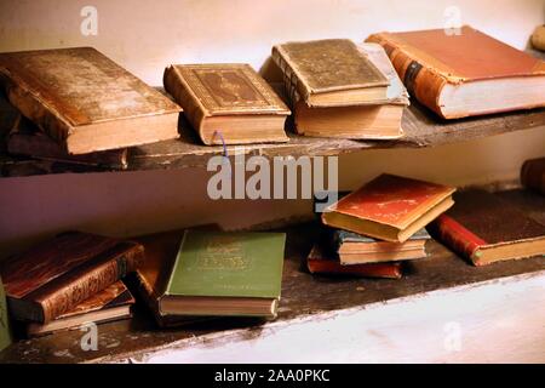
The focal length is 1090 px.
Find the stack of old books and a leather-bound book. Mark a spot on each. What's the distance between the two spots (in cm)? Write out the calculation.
Stack of old books: at (378, 227), depth: about 123.0 cm
Leather-bound book: at (389, 207), depth: about 126.1 cm
Offset in the image plane: about 2.6 cm
Depth offset = 126.1 - 123.0 = 3.1 cm
Distance = sqrt(offset in the image plane^2 + depth offset^2) = sqrt(2.6^2 + 3.1^2) = 4.0 cm
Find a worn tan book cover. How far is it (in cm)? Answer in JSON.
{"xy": [228, 102], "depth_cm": 113.7}
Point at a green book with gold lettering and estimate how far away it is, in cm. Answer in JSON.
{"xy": [225, 274], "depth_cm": 118.5}
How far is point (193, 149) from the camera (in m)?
1.122
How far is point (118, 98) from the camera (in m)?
1.087
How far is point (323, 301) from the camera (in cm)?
122.6
